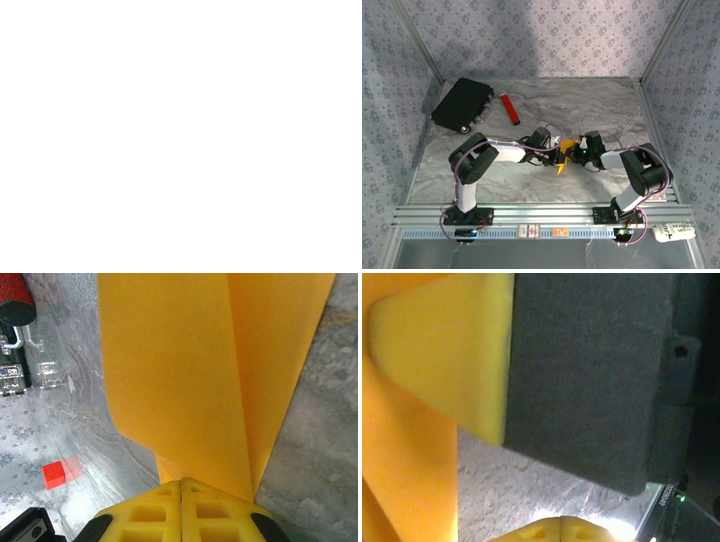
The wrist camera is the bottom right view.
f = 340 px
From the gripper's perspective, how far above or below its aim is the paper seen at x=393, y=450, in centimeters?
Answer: 2.2cm up.
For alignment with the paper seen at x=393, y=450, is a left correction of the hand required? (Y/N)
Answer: Y.
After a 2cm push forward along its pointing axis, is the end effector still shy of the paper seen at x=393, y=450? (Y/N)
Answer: N.
